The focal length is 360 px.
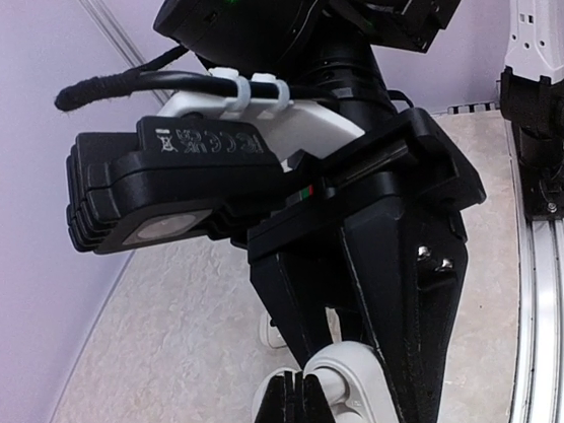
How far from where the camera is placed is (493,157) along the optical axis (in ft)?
1.474

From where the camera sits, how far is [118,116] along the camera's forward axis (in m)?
0.746

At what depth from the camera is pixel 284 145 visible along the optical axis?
0.382ft

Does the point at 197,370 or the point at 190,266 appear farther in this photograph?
the point at 190,266

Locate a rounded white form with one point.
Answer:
[328, 381]

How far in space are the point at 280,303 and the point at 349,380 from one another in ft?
0.170

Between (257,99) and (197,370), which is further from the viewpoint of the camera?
(197,370)

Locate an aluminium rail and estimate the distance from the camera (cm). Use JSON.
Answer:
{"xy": [536, 303], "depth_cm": 30.3}

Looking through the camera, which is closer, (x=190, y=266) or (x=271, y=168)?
(x=271, y=168)

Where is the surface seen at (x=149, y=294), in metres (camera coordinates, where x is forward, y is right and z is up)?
(0.613, -0.242, -0.151)

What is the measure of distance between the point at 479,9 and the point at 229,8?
20.59 inches

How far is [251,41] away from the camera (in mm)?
144

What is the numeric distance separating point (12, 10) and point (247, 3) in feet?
2.375

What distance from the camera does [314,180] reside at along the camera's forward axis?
13.0 centimetres

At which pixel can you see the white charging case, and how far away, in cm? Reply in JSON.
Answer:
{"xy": [369, 382], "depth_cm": 9.3}

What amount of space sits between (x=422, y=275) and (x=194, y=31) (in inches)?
5.28

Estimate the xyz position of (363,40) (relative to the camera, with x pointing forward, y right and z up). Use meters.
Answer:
(0.162, 0.040, 0.086)

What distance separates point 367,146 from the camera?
0.376 ft

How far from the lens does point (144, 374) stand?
19.46 inches

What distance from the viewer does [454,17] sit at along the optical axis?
1.577 ft
